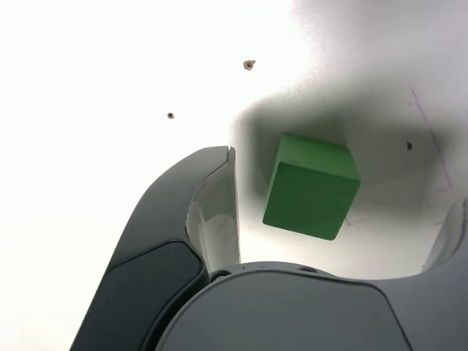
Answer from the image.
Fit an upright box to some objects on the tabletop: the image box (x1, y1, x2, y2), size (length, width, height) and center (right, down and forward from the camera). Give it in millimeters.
1. green cube: [263, 135, 361, 240]; [40, 38, 43]; [40, 3, 160] mm

